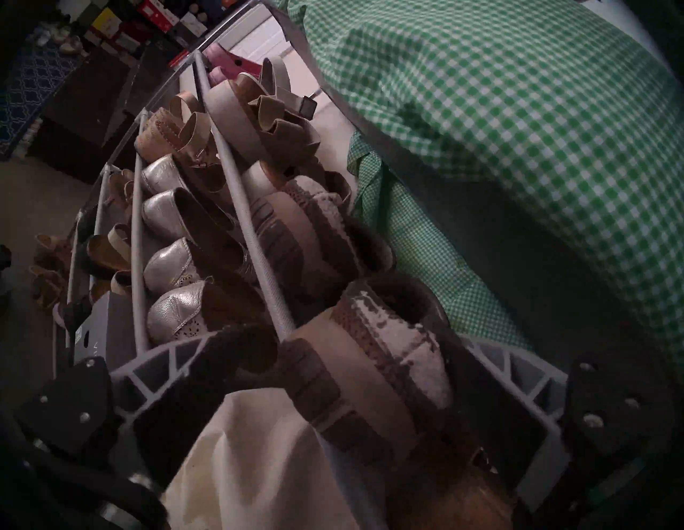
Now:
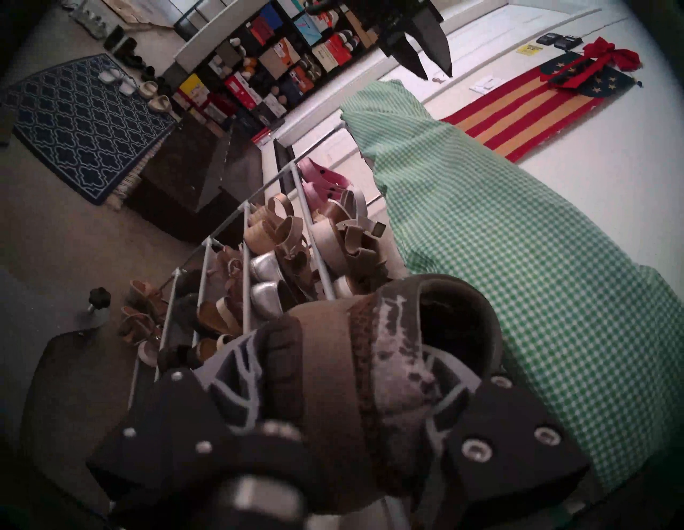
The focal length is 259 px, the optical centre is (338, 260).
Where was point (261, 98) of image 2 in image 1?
[178, 18]
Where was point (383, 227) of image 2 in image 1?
[313, 104]
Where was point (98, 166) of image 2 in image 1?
[7, 121]
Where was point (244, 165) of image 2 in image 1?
[158, 88]
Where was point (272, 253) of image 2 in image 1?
[168, 157]
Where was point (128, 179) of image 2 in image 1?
[33, 126]
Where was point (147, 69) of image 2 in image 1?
[64, 18]
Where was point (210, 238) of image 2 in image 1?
[107, 165]
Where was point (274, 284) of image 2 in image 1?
[170, 193]
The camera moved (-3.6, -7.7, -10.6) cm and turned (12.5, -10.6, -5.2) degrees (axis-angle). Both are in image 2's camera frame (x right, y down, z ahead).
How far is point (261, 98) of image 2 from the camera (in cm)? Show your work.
In image 1: (178, 18)
Lens distortion: too large to triangulate
Depth ≈ 189.7 cm
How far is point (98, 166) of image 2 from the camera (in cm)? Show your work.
In image 1: (7, 121)
Lens distortion: too large to triangulate
Depth ≈ 92.8 cm
